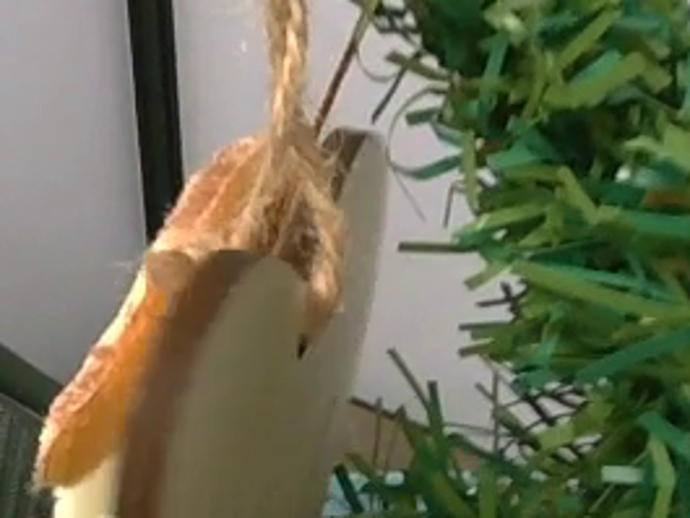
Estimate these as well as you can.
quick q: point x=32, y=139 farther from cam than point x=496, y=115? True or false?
True
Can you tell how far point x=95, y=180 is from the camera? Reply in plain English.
Roughly 90cm.
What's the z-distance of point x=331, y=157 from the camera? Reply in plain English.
About 11cm.
